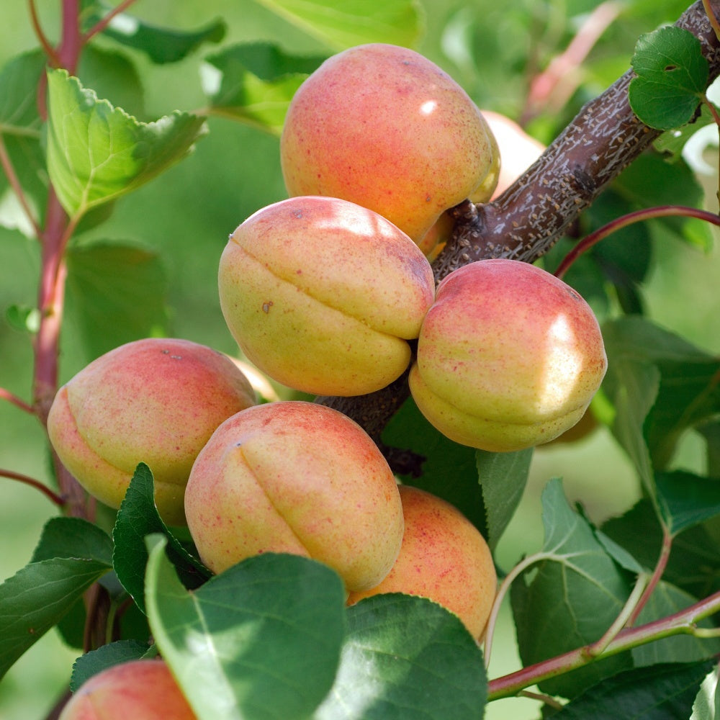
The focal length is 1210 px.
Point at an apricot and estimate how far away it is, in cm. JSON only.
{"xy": [295, 493], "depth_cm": 24.0}
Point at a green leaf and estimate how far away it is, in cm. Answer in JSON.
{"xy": [567, 596], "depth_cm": 30.2}
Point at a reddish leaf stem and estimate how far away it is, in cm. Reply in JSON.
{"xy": [654, 575], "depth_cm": 29.7}
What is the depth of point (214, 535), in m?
0.244
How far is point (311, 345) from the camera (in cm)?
25.5
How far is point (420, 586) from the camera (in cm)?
26.3
